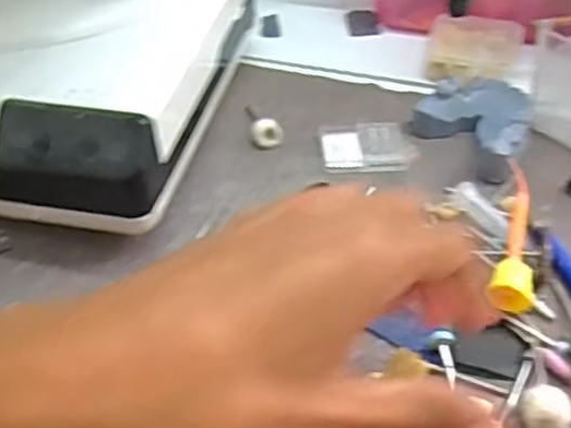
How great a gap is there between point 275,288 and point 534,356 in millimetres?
158

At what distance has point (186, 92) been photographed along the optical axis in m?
0.352

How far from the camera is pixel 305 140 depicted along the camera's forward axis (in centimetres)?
41.7

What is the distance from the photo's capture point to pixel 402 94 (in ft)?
1.492

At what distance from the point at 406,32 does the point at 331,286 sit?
346 millimetres

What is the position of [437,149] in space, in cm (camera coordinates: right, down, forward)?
(8.5, -3.6, 41.0)

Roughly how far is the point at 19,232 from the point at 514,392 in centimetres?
24.0

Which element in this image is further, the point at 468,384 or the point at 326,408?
the point at 468,384

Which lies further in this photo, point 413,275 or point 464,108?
point 464,108

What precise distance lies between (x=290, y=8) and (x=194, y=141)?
19.3 cm

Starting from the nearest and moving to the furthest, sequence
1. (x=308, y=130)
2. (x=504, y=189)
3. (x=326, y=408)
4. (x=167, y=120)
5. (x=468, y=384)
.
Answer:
1. (x=326, y=408)
2. (x=468, y=384)
3. (x=167, y=120)
4. (x=504, y=189)
5. (x=308, y=130)

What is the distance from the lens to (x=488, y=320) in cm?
31.8

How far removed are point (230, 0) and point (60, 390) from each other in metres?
0.290

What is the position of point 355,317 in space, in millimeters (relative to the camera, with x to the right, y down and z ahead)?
(20, 29, 205)

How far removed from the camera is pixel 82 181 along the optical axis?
0.317 metres

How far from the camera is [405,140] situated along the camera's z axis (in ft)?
1.336

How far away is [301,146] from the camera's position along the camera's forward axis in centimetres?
41.2

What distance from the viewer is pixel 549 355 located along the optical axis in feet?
0.986

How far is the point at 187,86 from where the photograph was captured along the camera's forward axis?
35.4cm

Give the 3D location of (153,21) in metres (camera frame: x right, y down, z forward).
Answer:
(-0.070, -0.102, 0.382)

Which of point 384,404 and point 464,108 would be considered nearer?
point 384,404

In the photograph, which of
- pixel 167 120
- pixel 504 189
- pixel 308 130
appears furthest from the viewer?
pixel 308 130

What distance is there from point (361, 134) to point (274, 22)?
0.150m
